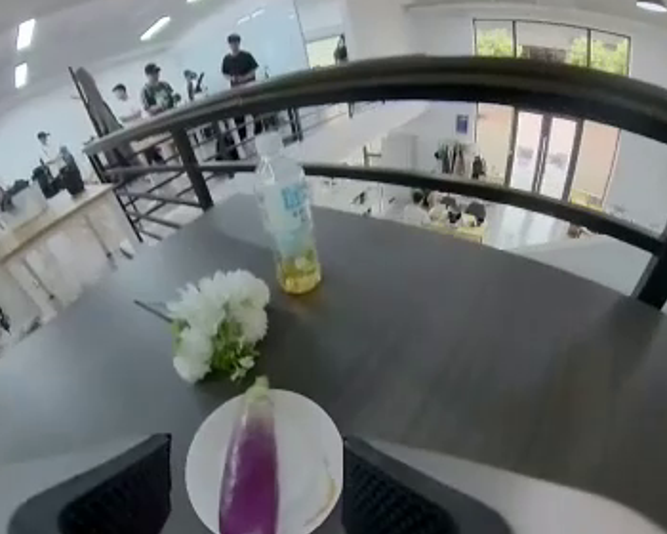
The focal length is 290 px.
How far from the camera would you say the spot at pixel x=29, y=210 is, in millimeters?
approx. 1346 millimeters
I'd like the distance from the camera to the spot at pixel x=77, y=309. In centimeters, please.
approx. 44.1 centimeters
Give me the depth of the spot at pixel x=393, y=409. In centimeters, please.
approx. 26.8 centimeters
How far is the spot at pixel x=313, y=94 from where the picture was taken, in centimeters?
approx. 59.3 centimeters
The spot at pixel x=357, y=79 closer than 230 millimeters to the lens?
nope
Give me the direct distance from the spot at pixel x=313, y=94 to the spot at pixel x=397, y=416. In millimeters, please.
approx. 620 millimeters
